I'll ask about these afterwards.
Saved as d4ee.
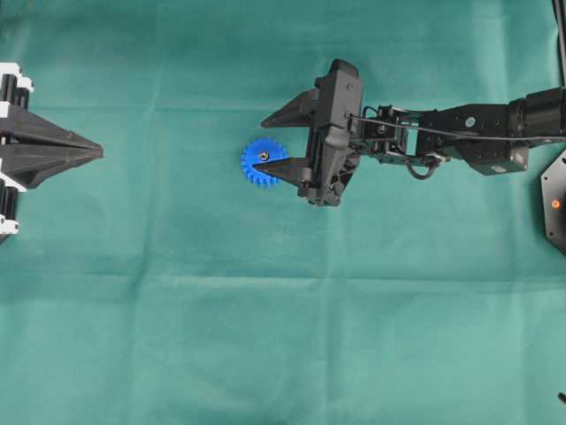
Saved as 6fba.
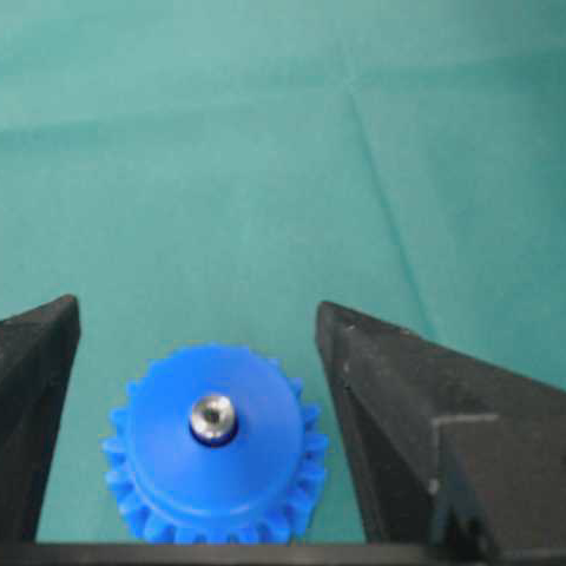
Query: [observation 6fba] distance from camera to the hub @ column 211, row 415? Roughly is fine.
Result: 20 centimeters
